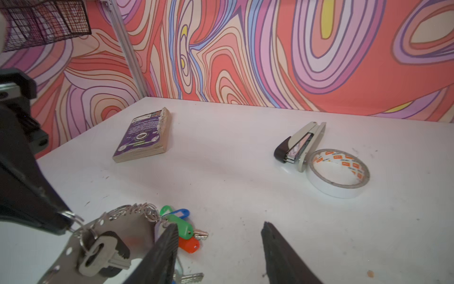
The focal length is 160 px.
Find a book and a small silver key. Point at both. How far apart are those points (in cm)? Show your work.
Book: pixel (144, 141), depth ≈ 42.6 cm
Small silver key: pixel (101, 257), depth ≈ 11.4 cm
Gap across the image ≈ 13.8 cm
Depth gap = 42.6 - 11.4 = 31.2 cm
Straight-line distance = √(gap across the image² + depth gap²) = √(13.8² + 31.2²) = 34.1 cm
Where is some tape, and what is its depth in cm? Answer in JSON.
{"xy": [338, 173], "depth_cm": 30.0}
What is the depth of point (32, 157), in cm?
10.3
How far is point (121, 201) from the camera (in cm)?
31.9
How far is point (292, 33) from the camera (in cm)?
44.1
